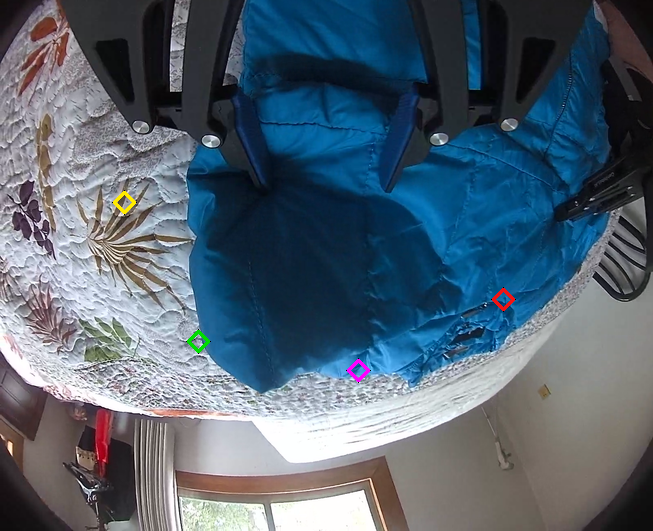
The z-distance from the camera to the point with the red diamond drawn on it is 9.7 inches.
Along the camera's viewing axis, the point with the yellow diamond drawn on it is 4.3 inches out.
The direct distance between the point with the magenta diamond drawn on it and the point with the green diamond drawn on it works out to 6.3 inches.
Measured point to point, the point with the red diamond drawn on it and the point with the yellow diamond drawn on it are 14.6 inches apart.
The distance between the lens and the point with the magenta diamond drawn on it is 9.3 inches.
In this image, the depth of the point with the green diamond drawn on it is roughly 7.7 inches.
